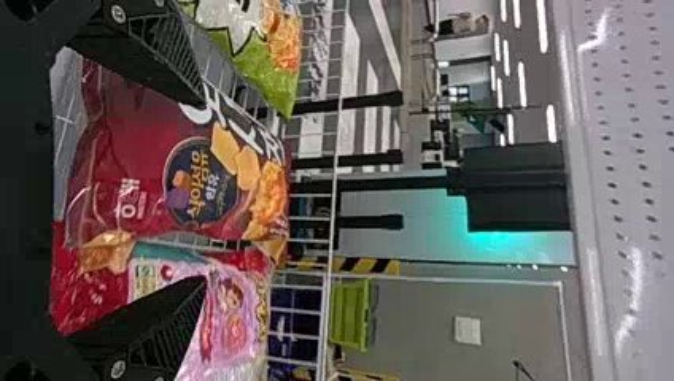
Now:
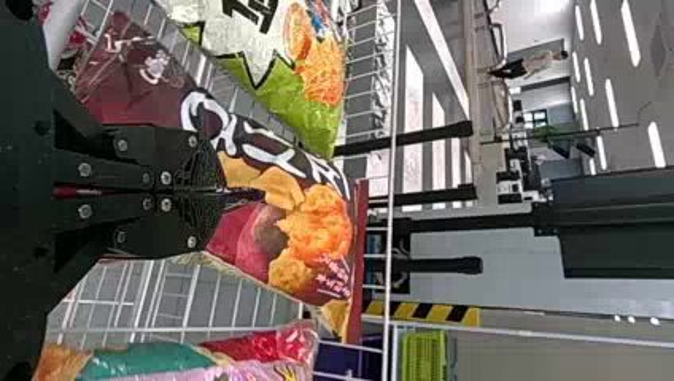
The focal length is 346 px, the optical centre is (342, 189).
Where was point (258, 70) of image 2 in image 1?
[238, 41]
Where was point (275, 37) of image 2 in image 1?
[253, 15]
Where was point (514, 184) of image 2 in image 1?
[436, 154]
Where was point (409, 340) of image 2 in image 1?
[336, 290]
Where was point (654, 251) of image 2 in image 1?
[532, 209]
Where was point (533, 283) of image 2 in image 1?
[444, 238]
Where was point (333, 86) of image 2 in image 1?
[294, 56]
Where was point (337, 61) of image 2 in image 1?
[297, 33]
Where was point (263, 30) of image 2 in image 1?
[244, 9]
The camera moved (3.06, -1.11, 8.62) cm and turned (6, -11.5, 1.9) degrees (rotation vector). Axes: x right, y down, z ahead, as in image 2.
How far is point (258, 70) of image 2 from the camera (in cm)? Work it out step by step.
Match in image 1: (238, 41)
Lens distortion: small
With the camera's turn undone = (238, 41) rotated by (-6, 11.5, -1.9) degrees = (309, 89)
Parallax in x = 309 - 258 = 51 px
Pixels from centre = 309 - 342 = -33 px
Depth = (focal length · move right - pixels from centre · move ahead) / parallax = (346 · 3.06 - (-33) · 8.62) / 51 = (1058.76 - (-284.46)) / 51 = 1343.22 / 51 = 26.3 cm
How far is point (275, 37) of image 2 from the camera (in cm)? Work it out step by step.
Match in image 1: (253, 15)
Lens distortion: small
With the camera's turn undone = (253, 15) rotated by (-6, 11.5, -1.9) degrees = (322, 65)
Parallax in x = 322 - 275 = 47 px
Pixels from centre = 322 - 342 = -20 px
Depth = (focal length · move right - pixels from centre · move ahead) / parallax = (346 · 3.06 - (-20) · 8.62) / 47 = (1058.76 - (-172.4)) / 47 = 1231.16 / 47 = 26.2 cm
